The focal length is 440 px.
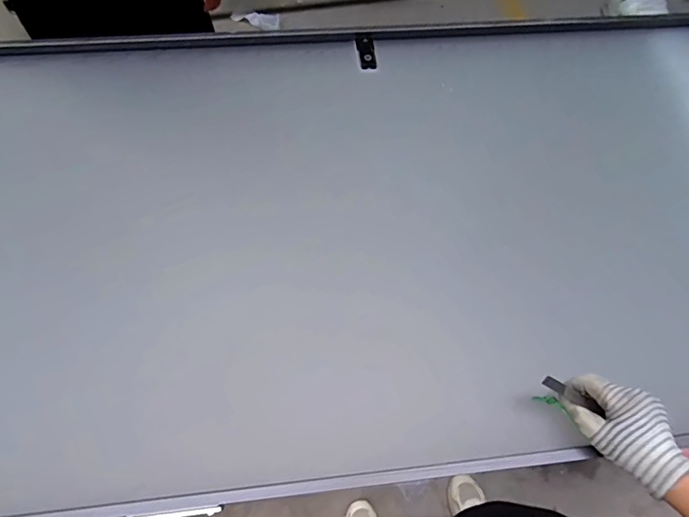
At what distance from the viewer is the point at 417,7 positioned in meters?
2.15

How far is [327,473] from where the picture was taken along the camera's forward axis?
91.2 centimetres

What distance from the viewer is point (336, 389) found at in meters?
0.96

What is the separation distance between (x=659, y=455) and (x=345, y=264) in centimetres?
62.8

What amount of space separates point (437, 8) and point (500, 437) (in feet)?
6.70

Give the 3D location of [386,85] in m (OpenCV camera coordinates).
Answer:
(0.075, -0.308, 0.779)

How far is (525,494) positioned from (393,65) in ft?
4.02

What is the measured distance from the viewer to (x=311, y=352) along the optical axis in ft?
3.20

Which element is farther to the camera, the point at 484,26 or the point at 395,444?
the point at 395,444

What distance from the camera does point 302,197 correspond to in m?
0.92

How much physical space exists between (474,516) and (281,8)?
7.206 ft

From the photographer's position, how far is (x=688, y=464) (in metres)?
0.42

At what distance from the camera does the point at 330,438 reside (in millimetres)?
969

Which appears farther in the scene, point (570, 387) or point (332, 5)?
point (332, 5)

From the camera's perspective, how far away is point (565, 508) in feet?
4.05

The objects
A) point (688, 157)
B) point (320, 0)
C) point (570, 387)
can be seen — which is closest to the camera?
point (570, 387)

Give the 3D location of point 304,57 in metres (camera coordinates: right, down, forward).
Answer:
(-0.072, -0.357, 0.779)

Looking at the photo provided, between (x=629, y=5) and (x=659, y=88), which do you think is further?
(x=629, y=5)

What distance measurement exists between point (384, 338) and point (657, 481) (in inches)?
23.01

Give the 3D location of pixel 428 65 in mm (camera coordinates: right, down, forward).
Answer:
(149, -343, 778)

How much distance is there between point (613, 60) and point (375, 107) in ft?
1.37

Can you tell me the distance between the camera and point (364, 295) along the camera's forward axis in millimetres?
963

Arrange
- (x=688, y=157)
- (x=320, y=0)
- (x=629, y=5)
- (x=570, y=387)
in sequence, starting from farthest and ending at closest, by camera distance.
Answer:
(x=320, y=0) → (x=629, y=5) → (x=688, y=157) → (x=570, y=387)
